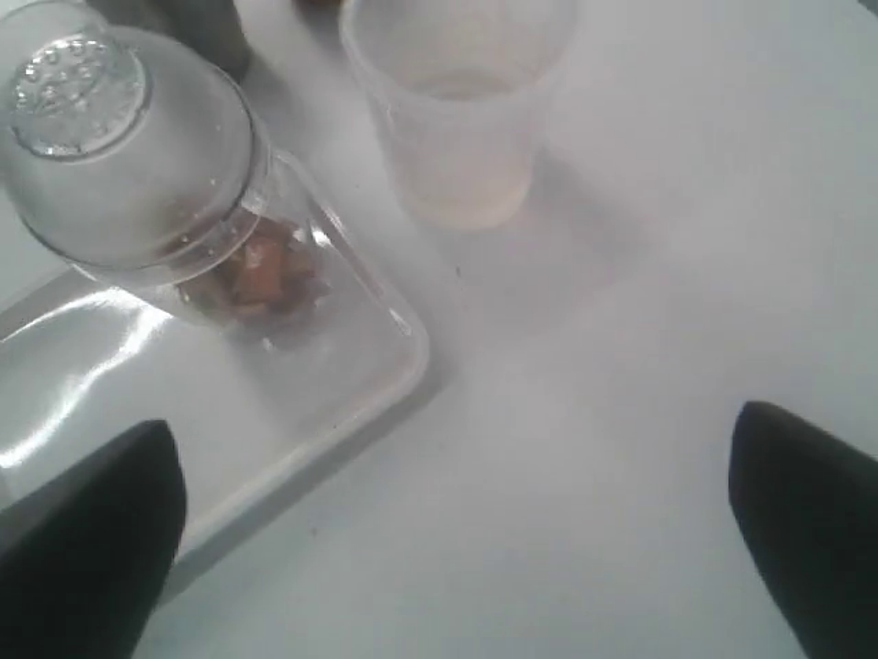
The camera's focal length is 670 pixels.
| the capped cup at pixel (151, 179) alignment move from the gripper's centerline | left by 9.2 cm; up by 3.3 cm |
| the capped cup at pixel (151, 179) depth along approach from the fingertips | 11.9 cm |
